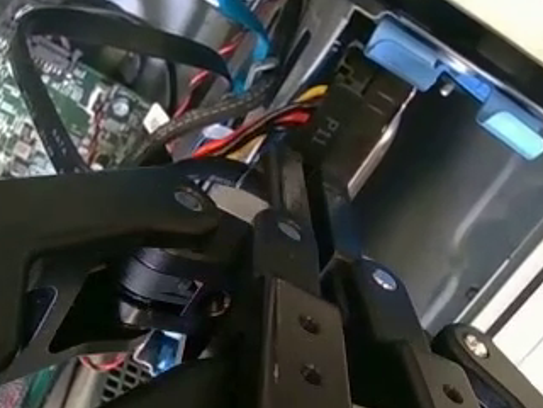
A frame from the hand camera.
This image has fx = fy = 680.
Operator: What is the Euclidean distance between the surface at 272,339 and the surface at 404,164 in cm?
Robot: 18.0 centimetres.
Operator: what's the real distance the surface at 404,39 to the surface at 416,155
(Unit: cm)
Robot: 10.9 centimetres.
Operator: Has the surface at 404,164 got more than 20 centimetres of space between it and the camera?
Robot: Yes.
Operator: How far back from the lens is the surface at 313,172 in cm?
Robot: 16.6 centimetres.
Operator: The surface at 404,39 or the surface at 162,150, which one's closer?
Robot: The surface at 404,39.
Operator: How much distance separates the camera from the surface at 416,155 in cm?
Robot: 25.2 centimetres.
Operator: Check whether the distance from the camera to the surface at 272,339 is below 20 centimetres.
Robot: Yes.
